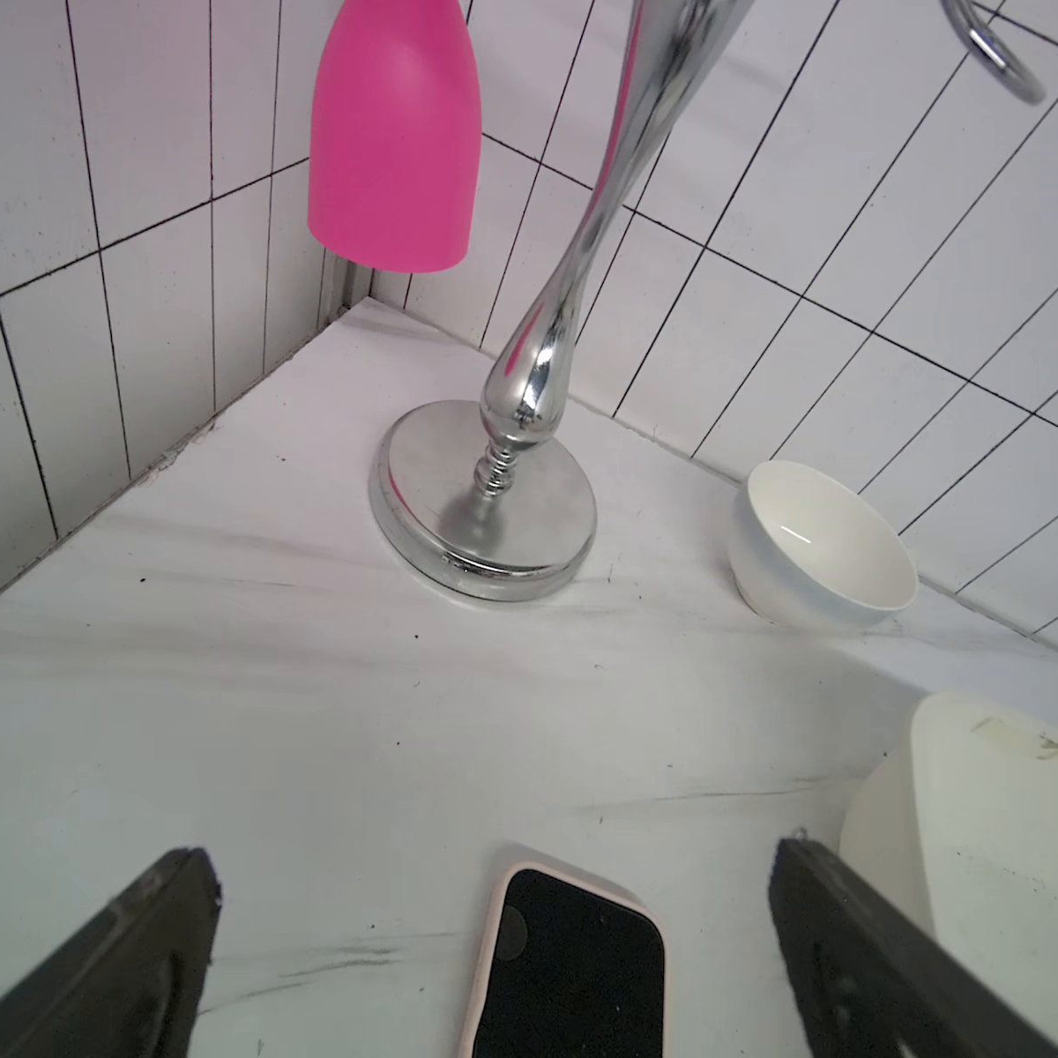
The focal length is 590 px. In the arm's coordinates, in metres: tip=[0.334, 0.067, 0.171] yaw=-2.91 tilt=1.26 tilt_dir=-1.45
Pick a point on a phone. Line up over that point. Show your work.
Phone: at (567, 989)
Going straight down, the gripper lands at: (318, 1010)
Gap right in the picture ≈ 0.092 m
Gap up in the picture ≈ 0.009 m
Picture right, in the arm's axes = (cos(yaw), sin(yaw)) = (cos(-2.91), sin(-2.91)) = (-0.973, -0.230)
Picture up, in the arm's axes = (-sin(yaw), cos(yaw)) = (0.230, -0.973)
Move = gap right × picture right + gap up × picture up = 0.092 × (-0.973, -0.230) + 0.009 × (0.230, -0.973) = (-0.087, -0.030) m
Target = tip + move = (0.334, 0.067) + (-0.087, -0.030) = (0.247, 0.037) m
Distance to move = √((-0.087)² + (-0.030)²) = 0.092 m
Lined up before moving (within 0.02 m)? 0.092 ≥ 0.02, so no
